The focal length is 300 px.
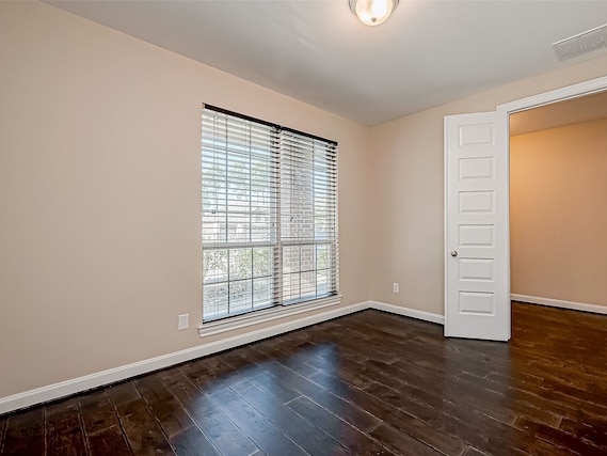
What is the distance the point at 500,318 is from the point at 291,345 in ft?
6.98

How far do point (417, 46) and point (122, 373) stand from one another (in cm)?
341

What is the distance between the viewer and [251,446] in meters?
1.59

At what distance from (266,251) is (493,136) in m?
2.62

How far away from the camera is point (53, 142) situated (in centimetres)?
203

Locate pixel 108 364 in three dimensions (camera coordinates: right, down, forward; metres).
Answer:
(-1.42, 1.00, 2.23)

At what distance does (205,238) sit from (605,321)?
4.76m

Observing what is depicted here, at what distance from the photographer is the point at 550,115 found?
384 centimetres

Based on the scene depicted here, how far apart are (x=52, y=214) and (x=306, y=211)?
231 centimetres

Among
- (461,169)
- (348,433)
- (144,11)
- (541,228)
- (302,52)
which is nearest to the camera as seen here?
(348,433)

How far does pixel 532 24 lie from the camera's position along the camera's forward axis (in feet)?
7.10

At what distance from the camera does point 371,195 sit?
14.3 ft

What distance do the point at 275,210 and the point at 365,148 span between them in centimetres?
187

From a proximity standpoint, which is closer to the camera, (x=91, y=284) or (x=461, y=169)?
(x=91, y=284)

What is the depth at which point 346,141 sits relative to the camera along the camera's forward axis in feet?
13.3

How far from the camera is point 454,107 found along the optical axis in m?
3.50

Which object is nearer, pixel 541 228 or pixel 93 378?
pixel 93 378

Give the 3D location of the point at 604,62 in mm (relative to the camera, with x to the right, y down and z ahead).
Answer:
(2558, -1405, 2556)

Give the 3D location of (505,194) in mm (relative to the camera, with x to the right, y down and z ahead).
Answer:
(2025, -332, 3028)

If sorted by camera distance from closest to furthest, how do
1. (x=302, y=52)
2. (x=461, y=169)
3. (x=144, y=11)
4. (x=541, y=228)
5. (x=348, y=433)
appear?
1. (x=348, y=433)
2. (x=144, y=11)
3. (x=302, y=52)
4. (x=461, y=169)
5. (x=541, y=228)

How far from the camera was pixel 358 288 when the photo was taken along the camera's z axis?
4212 mm

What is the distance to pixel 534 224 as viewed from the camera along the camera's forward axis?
15.2 ft

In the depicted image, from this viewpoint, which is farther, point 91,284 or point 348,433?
point 91,284
